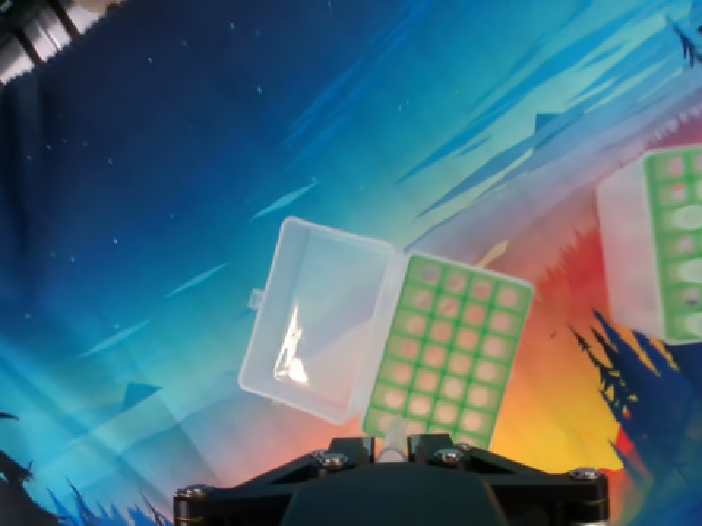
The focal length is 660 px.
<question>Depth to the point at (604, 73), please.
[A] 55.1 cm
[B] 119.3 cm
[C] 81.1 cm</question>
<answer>A</answer>
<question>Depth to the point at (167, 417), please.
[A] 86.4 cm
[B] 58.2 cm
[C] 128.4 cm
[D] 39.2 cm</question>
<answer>B</answer>
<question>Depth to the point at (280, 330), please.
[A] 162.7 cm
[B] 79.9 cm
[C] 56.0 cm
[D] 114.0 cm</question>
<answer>C</answer>
